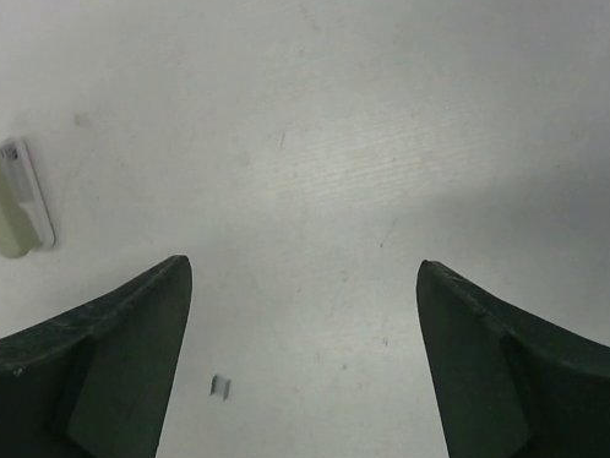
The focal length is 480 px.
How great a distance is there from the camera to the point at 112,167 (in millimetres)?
398

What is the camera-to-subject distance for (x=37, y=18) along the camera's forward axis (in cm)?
40.0

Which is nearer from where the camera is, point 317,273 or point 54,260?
point 317,273

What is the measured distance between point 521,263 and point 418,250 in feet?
0.21

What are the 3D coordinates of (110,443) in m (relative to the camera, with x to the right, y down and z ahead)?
(-0.036, 0.040, 0.092)

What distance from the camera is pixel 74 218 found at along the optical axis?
0.42m

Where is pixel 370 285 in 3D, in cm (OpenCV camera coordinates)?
(4.5, 3.9, 33.5)

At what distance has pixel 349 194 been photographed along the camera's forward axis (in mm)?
329

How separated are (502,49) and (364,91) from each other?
0.09 meters

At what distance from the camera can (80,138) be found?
40.4 cm

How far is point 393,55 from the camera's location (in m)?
0.30

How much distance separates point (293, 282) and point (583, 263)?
7.46 inches

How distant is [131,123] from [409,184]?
0.741 feet

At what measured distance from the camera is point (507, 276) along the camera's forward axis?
0.989 feet

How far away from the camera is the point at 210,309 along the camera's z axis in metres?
0.39

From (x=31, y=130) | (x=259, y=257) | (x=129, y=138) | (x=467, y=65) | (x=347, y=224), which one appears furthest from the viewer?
(x=31, y=130)

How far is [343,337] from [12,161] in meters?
0.33

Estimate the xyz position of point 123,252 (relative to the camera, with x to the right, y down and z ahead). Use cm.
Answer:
(-15.3, 2.0, 40.8)

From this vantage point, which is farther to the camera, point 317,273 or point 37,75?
point 37,75

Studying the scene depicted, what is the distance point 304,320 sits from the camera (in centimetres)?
35.7

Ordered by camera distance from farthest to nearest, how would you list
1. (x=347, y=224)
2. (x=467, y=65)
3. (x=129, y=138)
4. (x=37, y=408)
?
(x=129, y=138), (x=347, y=224), (x=467, y=65), (x=37, y=408)

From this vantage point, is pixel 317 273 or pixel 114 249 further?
pixel 114 249

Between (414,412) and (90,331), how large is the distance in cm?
29.7
